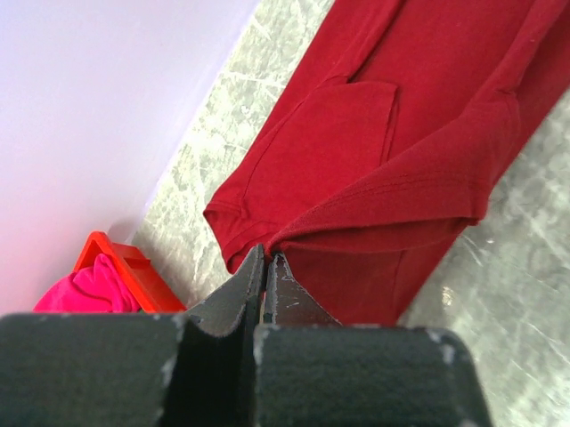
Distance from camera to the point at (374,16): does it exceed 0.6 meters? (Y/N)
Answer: N
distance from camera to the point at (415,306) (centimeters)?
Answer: Around 33.4 centimeters
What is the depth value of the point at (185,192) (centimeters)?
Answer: Around 54.6 centimeters
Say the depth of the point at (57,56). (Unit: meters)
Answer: Around 0.410 meters
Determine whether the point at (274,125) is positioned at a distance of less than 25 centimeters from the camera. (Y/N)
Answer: N
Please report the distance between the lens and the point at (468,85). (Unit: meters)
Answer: Around 0.334 meters
